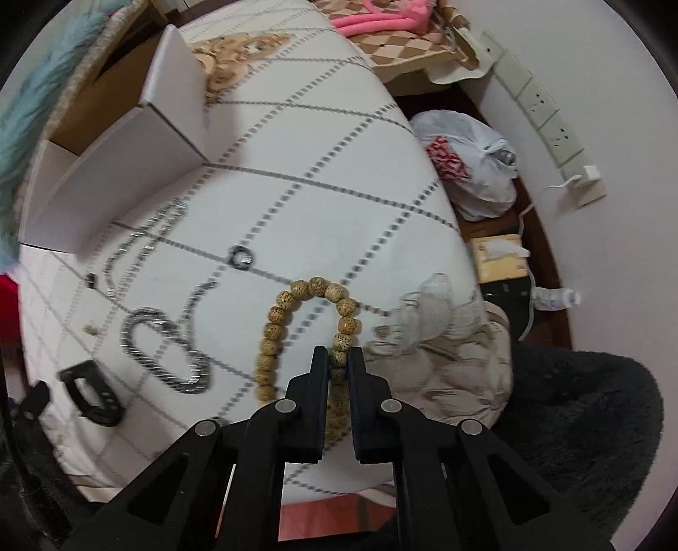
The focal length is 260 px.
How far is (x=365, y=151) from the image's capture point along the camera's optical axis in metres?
0.138

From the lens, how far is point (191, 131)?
12.5 centimetres

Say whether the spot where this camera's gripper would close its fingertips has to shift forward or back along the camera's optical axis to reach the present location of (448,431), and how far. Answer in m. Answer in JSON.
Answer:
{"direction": "back", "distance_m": 0.064}

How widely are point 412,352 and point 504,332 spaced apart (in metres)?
0.150

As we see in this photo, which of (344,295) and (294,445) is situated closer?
(294,445)

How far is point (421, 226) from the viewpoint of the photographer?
0.435ft

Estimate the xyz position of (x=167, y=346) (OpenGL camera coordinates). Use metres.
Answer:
(-0.108, -0.037, -0.139)

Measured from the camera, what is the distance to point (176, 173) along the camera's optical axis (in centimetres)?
14.1

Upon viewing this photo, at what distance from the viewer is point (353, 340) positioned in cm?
13.1

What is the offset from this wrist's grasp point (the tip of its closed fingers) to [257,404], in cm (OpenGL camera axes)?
(-4.6, -2.9, -0.3)

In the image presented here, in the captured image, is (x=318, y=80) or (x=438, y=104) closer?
(x=318, y=80)

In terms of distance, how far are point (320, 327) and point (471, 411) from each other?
0.099 m

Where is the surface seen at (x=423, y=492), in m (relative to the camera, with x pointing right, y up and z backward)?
(0.019, -0.045, -0.042)

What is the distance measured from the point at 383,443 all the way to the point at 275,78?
0.755 ft

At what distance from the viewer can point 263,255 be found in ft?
0.454

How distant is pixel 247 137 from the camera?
0.146 meters

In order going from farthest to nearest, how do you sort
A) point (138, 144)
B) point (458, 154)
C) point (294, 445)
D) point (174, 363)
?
1. point (458, 154)
2. point (174, 363)
3. point (138, 144)
4. point (294, 445)

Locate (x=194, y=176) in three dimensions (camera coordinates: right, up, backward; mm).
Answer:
(-97, 76, -147)

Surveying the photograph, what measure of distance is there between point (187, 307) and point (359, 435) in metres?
0.125

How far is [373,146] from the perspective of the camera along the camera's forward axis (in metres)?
0.138

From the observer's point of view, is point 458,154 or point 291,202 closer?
point 291,202

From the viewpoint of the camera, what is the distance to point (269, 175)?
0.465ft

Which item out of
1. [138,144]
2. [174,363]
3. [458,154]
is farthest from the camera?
[458,154]

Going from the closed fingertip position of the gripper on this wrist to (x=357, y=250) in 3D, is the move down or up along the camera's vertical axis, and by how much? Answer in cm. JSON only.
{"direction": "up", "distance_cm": 5.6}

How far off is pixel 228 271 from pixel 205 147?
0.309ft

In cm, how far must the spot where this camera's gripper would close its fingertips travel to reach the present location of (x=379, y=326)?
2.6
